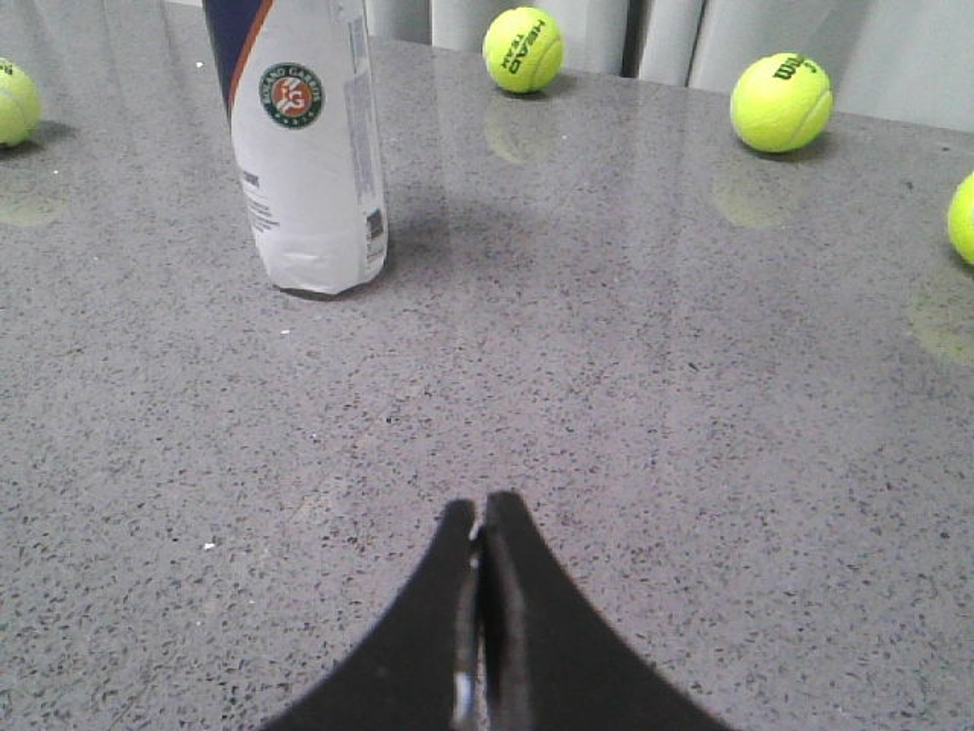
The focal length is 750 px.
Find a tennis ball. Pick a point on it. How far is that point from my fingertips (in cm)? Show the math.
Where the fingertips would meet: pixel (501, 553), depth ≈ 11.7 cm
Tennis ball: pixel (783, 95), depth ≈ 50.7 cm
Forward = object depth − fingertip depth = 50.7 − 11.7 = 39.0 cm
Right of the fingertips ≈ 19.9 cm
Down from the fingertips ≈ -20.1 cm
Total distance = √(forward² + right² + down²) = √(39.0² + 19.9² + (-20.1)²) = 48.2 cm
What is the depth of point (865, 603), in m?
0.272
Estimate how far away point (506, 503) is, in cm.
11.1
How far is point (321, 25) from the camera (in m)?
0.322
